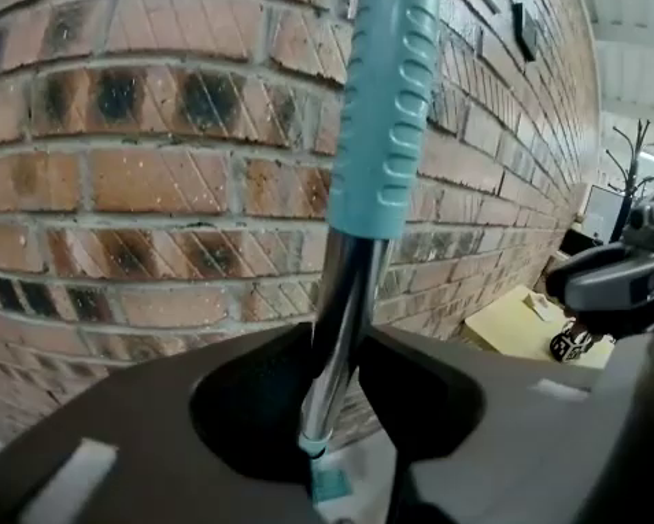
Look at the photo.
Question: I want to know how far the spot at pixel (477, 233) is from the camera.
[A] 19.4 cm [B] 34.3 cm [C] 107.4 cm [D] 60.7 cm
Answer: B

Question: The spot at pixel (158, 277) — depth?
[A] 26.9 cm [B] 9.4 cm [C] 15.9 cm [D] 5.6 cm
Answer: C

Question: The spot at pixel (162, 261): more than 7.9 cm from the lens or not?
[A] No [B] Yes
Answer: B

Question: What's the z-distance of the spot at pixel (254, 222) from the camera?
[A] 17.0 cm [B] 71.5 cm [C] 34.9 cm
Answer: A

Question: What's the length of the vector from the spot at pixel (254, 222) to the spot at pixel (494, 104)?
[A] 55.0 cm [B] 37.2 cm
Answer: B

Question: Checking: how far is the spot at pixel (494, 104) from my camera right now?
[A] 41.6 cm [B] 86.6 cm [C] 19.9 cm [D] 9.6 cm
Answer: C

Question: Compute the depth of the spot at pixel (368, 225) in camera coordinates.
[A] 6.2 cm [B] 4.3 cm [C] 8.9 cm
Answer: A

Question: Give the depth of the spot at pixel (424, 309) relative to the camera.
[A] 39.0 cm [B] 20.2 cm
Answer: A

